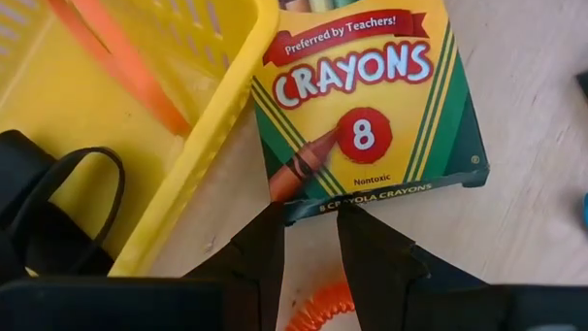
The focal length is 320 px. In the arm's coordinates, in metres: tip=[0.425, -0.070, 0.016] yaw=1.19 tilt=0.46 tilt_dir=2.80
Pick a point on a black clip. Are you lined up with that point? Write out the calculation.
Black clip: pixel (55, 197)
Spot straight below the gripper: (309, 215)
Gap right in the image ~ -0.099 m
Gap up in the image ~ 0.007 m
Image right, in the arm's axes = (cos(yaw), sin(yaw)) = (cos(1.19), sin(1.19)) = (0.372, 0.928)
Image up, in the arm's axes = (-sin(yaw), cos(yaw)) = (-0.928, 0.372)
Move = gap right * image right + gap up * image up = -0.099 * (0.372, 0.928) + 0.007 * (-0.928, 0.372) = (-0.043, -0.089) m
Target = tip + move = (0.425, -0.070) + (-0.043, -0.089) = (0.382, -0.159) m
Distance to move = sqrt((-0.043)**2 + (-0.089)**2) = 0.099 m
Lined up (within 0.02 m)? 0.099 >= 0.02, so no
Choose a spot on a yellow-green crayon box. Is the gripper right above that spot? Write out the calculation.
Yellow-green crayon box: pixel (365, 91)
Spot straight below the gripper: (309, 215)
Gap right in the image ~ 0.017 m
Gap up in the image ~ 0.040 m
Image right, in the arm's axes = (cos(yaw), sin(yaw)) = (cos(1.19), sin(1.19)) = (0.372, 0.928)
Image up, in the arm's axes = (-sin(yaw), cos(yaw)) = (-0.928, 0.372)
Move = gap right * image right + gap up * image up = 0.017 * (0.372, 0.928) + 0.040 * (-0.928, 0.372) = (-0.031, 0.031) m
Target = tip + move = (0.425, -0.070) + (-0.031, 0.031) = (0.394, -0.039) m
Distance to move = sqrt((-0.031)**2 + 0.031**2) = 0.044 m
Lined up (within 0.02 m)? 0.044 >= 0.02, so no
